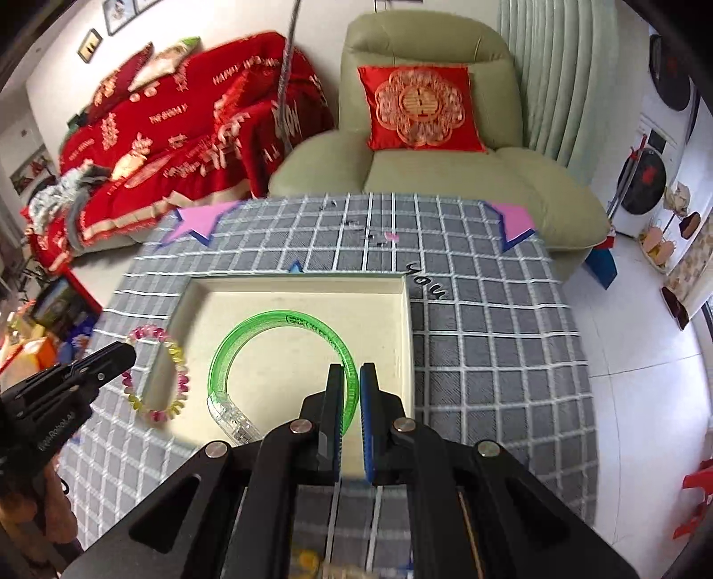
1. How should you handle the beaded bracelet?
Grip it gently and avoid pulling hard, so the string of beads doesn't snap.
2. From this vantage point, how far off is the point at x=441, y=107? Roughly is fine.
70 centimetres.
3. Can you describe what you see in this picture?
I see a living room with a cloth-covered table holding a cream tray, a green ring and a beaded bracelet near two black grippers, with a green armchair and a red-covered sofa behind.
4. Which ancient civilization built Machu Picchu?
The Inca
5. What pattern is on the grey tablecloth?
A grid of white lines, with stars
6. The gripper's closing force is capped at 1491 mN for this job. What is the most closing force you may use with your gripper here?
I may use up to 1491 mN of closing force.
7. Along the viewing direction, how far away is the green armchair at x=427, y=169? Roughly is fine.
70 centimetres.
